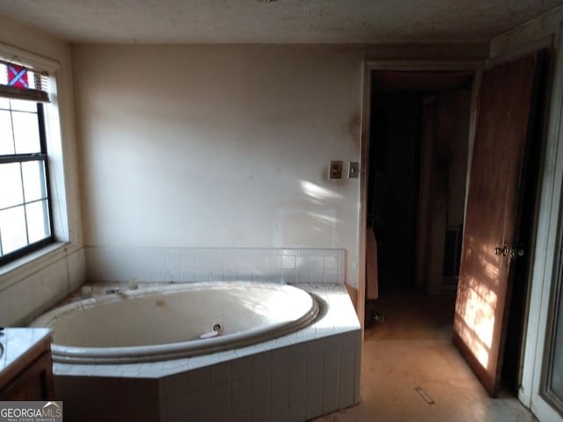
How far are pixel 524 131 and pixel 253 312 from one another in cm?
202

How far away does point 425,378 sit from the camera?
2.77 metres

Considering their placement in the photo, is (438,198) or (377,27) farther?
(438,198)

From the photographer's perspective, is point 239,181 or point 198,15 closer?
point 198,15

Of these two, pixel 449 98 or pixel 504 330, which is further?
pixel 449 98

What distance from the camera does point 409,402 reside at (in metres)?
2.52

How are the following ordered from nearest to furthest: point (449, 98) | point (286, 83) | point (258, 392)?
point (258, 392)
point (286, 83)
point (449, 98)

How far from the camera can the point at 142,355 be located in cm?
207

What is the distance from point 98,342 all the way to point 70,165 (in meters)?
1.23

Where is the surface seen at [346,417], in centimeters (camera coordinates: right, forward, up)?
(36, 239, -115)

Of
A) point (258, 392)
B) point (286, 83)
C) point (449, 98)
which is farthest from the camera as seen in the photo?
point (449, 98)

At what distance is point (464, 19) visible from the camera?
235cm

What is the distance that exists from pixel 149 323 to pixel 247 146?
141 centimetres

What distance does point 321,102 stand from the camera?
9.85ft

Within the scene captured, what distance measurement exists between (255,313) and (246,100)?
150 centimetres

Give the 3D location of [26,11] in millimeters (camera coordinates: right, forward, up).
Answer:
(-1325, 2223, 1037)

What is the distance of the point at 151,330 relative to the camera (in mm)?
2918

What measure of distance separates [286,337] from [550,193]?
5.13 ft

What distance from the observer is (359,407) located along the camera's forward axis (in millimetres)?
2471

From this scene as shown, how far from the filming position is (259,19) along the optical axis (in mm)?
2357

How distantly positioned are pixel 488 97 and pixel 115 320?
2.81 metres

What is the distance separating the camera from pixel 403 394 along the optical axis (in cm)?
260

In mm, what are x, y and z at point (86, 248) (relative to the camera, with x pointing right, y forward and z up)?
(-1462, 3205, -280)
